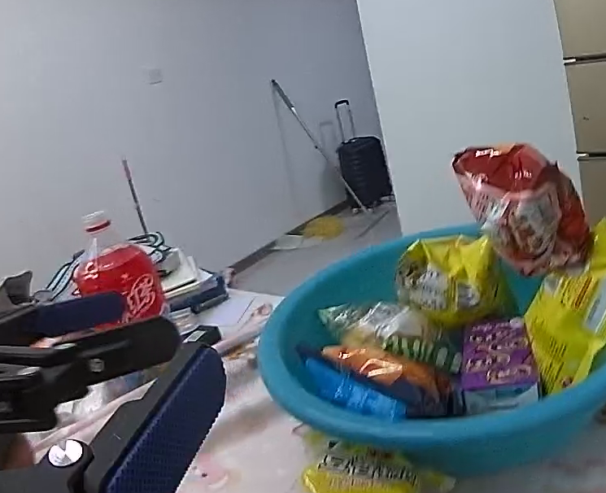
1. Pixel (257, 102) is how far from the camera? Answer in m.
3.10 meters
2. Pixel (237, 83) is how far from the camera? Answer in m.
2.96 meters
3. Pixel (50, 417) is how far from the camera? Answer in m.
0.14 meters
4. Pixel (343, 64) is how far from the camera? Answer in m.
3.59 meters
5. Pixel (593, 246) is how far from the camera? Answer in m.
0.35 meters
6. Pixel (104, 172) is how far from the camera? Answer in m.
2.42 meters
